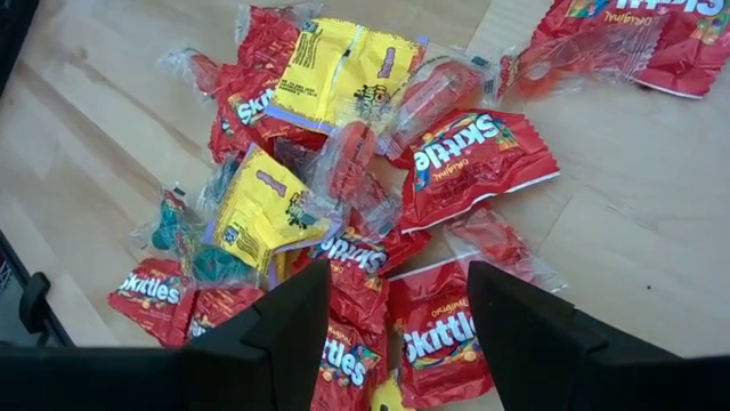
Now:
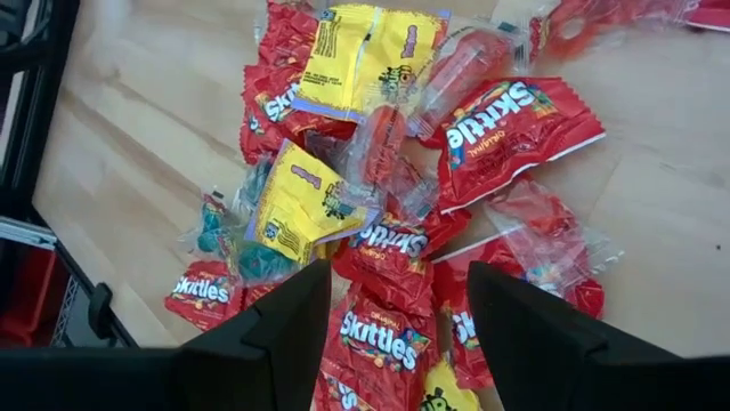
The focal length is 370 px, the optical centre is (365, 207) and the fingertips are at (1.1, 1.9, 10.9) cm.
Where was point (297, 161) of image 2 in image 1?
[263, 167]
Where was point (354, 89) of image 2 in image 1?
[328, 102]
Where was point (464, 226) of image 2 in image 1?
[423, 247]
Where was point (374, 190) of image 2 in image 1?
[339, 203]
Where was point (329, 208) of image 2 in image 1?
[292, 216]
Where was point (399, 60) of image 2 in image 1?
[375, 80]
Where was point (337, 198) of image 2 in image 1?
[301, 207]
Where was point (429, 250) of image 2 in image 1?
[387, 268]
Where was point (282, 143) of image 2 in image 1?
[249, 147]
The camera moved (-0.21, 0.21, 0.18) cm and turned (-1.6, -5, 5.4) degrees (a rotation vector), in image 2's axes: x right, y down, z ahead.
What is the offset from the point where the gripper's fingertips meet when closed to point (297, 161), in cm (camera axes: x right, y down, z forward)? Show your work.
In image 1: (263, 167)
Lens distortion: small
With the camera's turn undone = (263, 167) rotated by (1.6, 5, -5.4) degrees = (293, 166)
Disparity in y = 166 − 161 = 5 px, too small to triangulate
Estimated depth ≈ 23.3 cm
Right of the camera = (x − centre x) × depth ÷ focal length = (297 − 365) × 23.3 ÷ 370 = -4.3 cm
Down from the camera = (y − centre y) × depth ÷ focal length = (161 − 207) × 23.3 ÷ 370 = -2.9 cm
From the fingertips = (right, down, depth) − fingertips = (-4.3, -2.9, 23.3) − (1.1, 1.9, 10.9) = (-5.4, -4.8, 12.4) cm
If I closed now, would that point be between the fingertips? no
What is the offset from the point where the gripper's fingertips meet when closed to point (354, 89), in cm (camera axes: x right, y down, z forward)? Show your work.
In image 1: (328, 102)
Lens distortion: small
With the camera's turn undone = (328, 102) rotated by (1.6, 5, -5.4) degrees = (350, 94)
Disparity in y = 94 − 89 = 5 px, too small to triangulate
Estimated depth ≈ 22.9 cm
Right of the camera = (x − centre x) × depth ÷ focal length = (354 − 365) × 22.9 ÷ 370 = -0.7 cm
Down from the camera = (y − centre y) × depth ÷ focal length = (89 − 207) × 22.9 ÷ 370 = -7.3 cm
From the fingertips = (right, down, depth) − fingertips = (-0.7, -7.3, 22.9) − (1.1, 1.9, 10.9) = (-1.8, -9.2, 12.0) cm
If I closed now, would that point be between the fingertips? no
